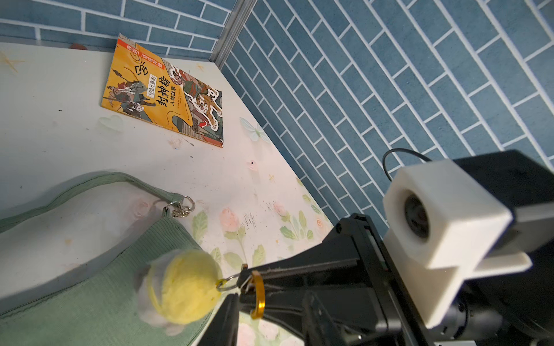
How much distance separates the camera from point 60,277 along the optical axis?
217 mm

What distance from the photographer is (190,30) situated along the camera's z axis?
1.664ft

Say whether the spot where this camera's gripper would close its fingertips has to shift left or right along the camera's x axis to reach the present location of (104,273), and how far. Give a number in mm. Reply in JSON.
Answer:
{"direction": "left", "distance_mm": 198}

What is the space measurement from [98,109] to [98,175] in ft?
0.390

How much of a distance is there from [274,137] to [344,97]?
245 millimetres

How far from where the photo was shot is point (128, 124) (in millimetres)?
346

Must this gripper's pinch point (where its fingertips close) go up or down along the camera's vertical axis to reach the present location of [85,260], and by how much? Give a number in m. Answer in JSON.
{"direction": "down", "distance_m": 0.035}

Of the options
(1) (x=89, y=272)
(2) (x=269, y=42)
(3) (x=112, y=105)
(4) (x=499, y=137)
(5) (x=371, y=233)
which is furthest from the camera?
(2) (x=269, y=42)

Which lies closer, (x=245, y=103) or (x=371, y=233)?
(x=371, y=233)

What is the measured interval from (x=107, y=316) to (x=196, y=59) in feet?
2.035

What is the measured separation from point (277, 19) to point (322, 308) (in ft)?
2.130

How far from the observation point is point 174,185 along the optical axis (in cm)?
34.9

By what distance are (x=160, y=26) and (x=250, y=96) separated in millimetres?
284

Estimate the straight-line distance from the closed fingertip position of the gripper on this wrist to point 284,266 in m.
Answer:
0.033

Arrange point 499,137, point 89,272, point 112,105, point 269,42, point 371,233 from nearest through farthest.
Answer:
point 371,233 < point 89,272 < point 112,105 < point 499,137 < point 269,42

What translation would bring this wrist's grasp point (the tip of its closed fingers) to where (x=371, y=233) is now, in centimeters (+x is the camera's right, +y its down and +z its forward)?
(7.3, -1.8, 4.5)

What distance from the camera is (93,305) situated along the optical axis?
218 mm

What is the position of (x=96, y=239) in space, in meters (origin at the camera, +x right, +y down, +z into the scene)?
(-0.225, 0.064, 0.251)

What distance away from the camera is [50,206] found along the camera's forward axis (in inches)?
9.22

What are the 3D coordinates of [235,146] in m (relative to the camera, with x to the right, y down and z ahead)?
(-0.092, -0.093, 0.503)

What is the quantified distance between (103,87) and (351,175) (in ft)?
2.003

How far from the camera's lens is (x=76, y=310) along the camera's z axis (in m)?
0.210

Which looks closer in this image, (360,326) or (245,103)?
(360,326)

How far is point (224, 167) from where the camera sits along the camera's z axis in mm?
445

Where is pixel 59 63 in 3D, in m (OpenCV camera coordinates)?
(-0.344, -0.188, 0.316)

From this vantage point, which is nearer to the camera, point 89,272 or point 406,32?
point 89,272

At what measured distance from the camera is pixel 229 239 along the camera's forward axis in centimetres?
37.2
